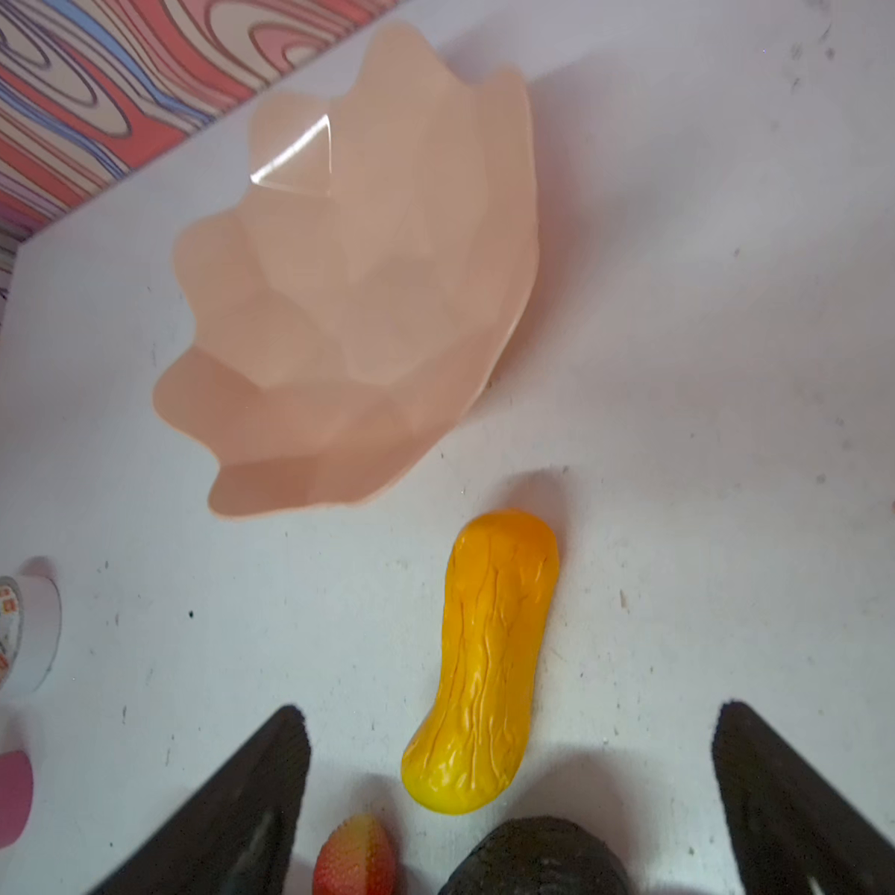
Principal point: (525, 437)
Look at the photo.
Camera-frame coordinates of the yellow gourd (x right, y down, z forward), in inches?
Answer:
-0.5, 4.3, 7.9
